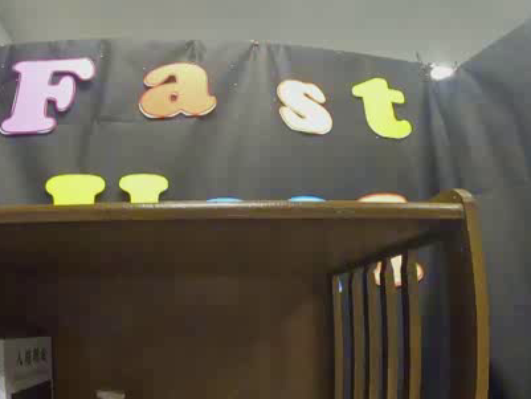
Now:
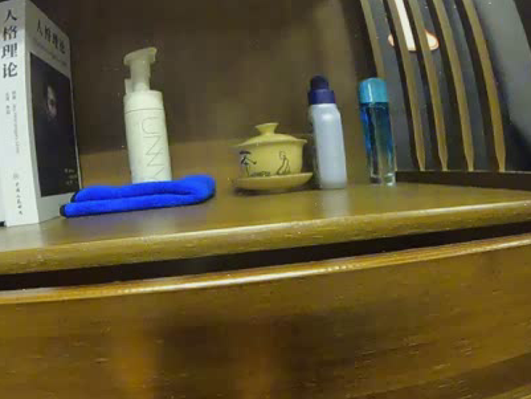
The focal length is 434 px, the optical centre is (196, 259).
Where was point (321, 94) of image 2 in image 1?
out of view
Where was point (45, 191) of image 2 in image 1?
out of view
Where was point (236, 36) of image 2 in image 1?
[208, 347]
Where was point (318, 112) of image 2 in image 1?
out of view
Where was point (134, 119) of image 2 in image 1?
out of view
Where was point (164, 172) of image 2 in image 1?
out of view
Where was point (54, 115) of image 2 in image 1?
out of view
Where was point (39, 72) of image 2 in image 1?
out of view
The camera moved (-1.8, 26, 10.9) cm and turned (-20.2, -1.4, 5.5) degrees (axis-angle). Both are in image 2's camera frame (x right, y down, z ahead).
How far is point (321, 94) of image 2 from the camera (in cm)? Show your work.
In image 1: out of view, so can't triangulate
Depth by eye ~ 41.4 cm
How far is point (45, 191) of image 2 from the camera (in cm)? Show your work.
In image 1: out of view, so can't triangulate
Depth by eye ~ 40.9 cm
